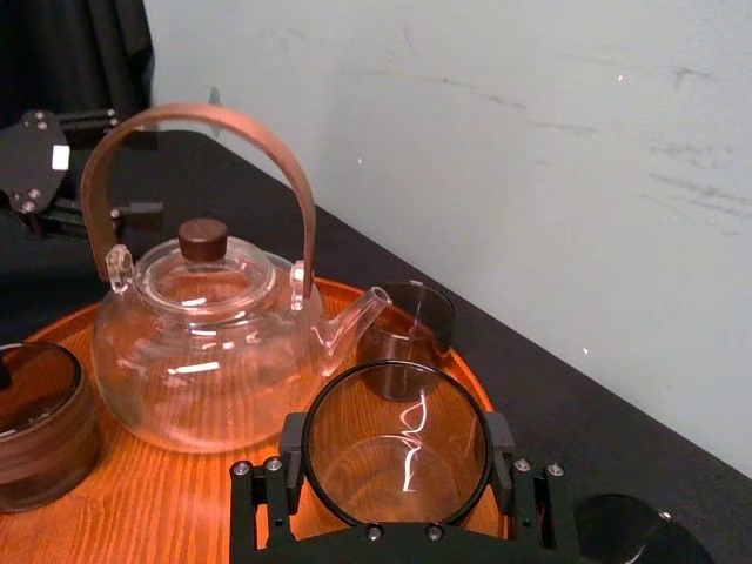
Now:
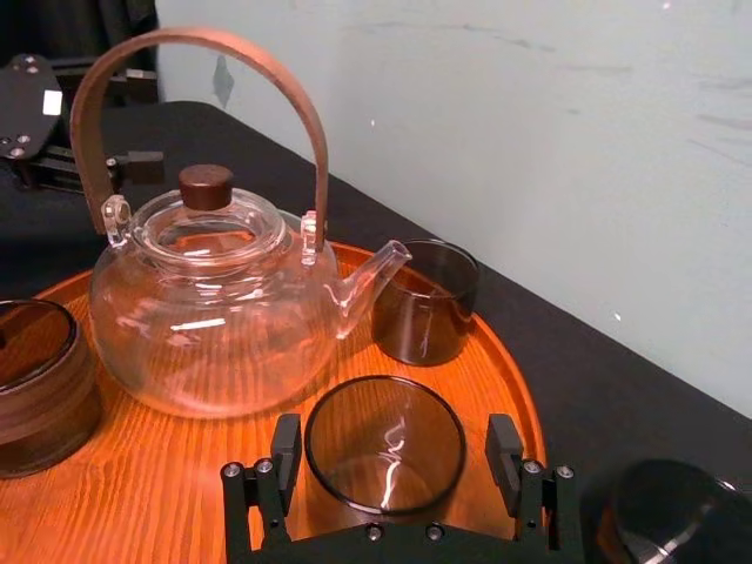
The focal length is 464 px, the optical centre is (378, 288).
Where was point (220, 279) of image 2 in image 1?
[215, 325]
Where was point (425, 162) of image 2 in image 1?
[408, 200]
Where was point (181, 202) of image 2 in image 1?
[179, 251]
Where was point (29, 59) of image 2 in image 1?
[39, 114]
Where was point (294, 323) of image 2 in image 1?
[283, 359]
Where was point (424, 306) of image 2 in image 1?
[404, 342]
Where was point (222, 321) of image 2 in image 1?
[216, 364]
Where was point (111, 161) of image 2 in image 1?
[114, 212]
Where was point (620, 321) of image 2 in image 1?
[588, 355]
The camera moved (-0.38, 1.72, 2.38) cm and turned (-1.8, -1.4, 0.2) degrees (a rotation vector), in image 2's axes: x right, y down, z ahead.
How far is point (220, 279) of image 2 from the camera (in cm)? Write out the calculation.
Match in image 1: (215, 325)
Lens distortion: small
Without the rotation = (215, 325) rotated by (1.8, 1.4, -0.2) degrees = (228, 311)
Shift in y = 311 − 279 = 32 px
Pixels from centre = 311 − 288 = 23 px
Depth = (focal length × move down − pixels from centre × move ahead) ÷ shift = (464 × 1.72 − 23 × 2.38) ÷ 32 = (798.08 − 54.74) ÷ 32 = 743.34 ÷ 32 = 23.2 cm
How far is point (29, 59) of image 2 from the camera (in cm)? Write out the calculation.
Match in image 1: (39, 114)
Lens distortion: small
Without the rotation = (39, 114) rotated by (1.8, 1.4, -0.2) degrees = (51, 102)
Shift in y = 102 − 59 = 43 px
Pixels from centre = 102 − 288 = -186 px
Depth = (focal length × move down − pixels from centre × move ahead) ÷ shift = (464 × 1.72 − (-186) × 2.38) ÷ 43 = (798.08 − (-442.68)) ÷ 43 = 1240.76 ÷ 43 = 28.9 cm
